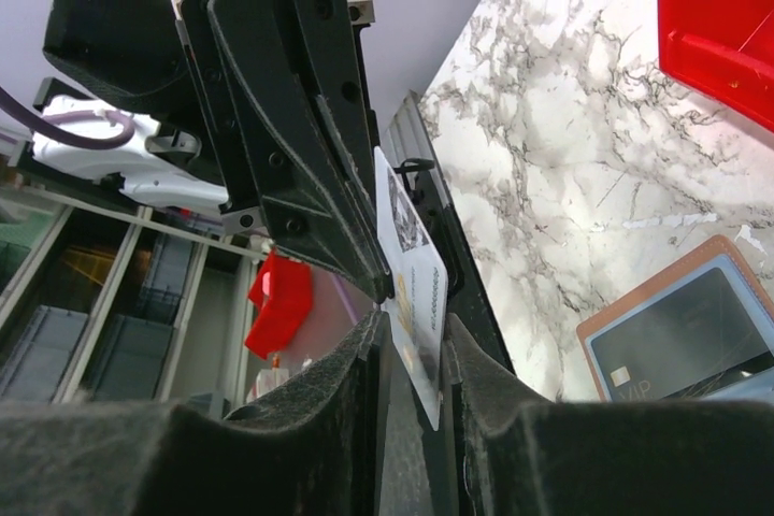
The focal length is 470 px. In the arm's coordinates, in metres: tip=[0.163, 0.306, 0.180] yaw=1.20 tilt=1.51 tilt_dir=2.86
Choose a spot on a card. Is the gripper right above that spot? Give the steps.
Card: pixel (416, 306)
Spot straight below the gripper: (414, 320)
Gap right in the image ≈ 0.008 m
Gap up in the image ≈ -0.001 m
Image right, in the arm's axes = (cos(yaw), sin(yaw)) = (cos(1.20), sin(1.20)) = (0.362, 0.932)
Image up, in the arm's axes = (-sin(yaw), cos(yaw)) = (-0.932, 0.362)
Move = gap right × image right + gap up × image up = 0.008 × (0.362, 0.932) + (-0.001) × (-0.932, 0.362) = (0.004, 0.007) m
Goal = tip + move = (0.163, 0.306) + (0.004, 0.007) = (0.167, 0.313) m
Length of the move = √(0.004² + 0.007²) = 0.008 m
Lined up (within 0.02 m)? 0.008 < 0.02, so yes
